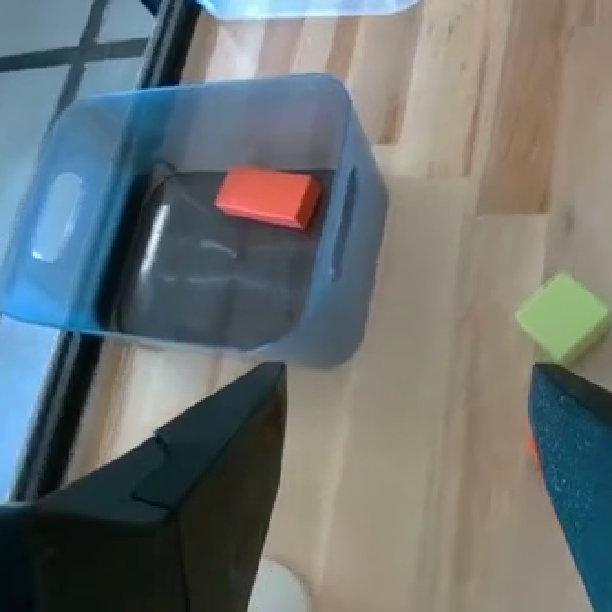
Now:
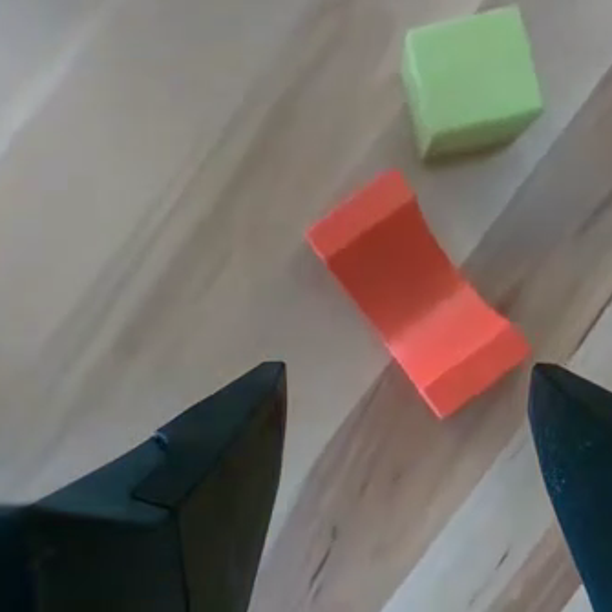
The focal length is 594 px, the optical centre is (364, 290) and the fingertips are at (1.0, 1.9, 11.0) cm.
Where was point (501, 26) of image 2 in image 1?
[561, 287]
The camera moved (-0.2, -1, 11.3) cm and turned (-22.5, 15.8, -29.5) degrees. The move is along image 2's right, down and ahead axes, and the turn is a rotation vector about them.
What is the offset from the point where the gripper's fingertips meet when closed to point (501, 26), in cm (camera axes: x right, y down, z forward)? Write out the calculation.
In image 1: (561, 287)
Lens distortion: small
Corrected for the turn = (561, 287) rotated by (22.5, -15.8, 29.5) degrees = (437, 116)
Shift in y = 116 − 26 = 90 px
Pixels from centre = 116 − 290 = -174 px
Depth = (focal length × move down − pixels from centre × move ahead) / shift = (594 × (-1) − (-174) × 11.3) / 90 = (-594 − (-1966.2)) / 90 = 1372.2 / 90 = 15.2 cm
Right of the camera = (x − centre x) × depth / focal length = (501 − 364) × 15.2 / 594 = 3.5 cm
Down from the camera = (y − centre y) × depth / focal length = (26 − 290) × 15.2 / 594 = -6.8 cm
Offset = (right, down, depth) − fingertips = (3.5, -6.8, 15.2) − (1.0, 1.9, 11.0) = (2.5, -8.7, 4.2) cm
Would the fingertips close on that exact spot? no
